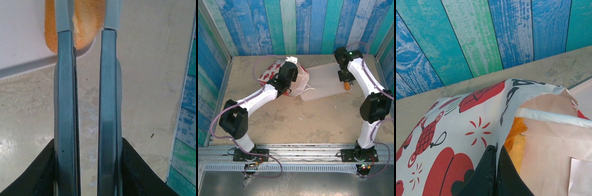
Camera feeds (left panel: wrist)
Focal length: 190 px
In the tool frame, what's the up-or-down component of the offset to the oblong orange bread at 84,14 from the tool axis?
Roughly 5.2cm up.
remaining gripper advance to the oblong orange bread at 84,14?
It's 10.2cm.
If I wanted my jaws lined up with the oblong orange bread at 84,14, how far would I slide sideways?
Estimate: 0.4cm to the left.
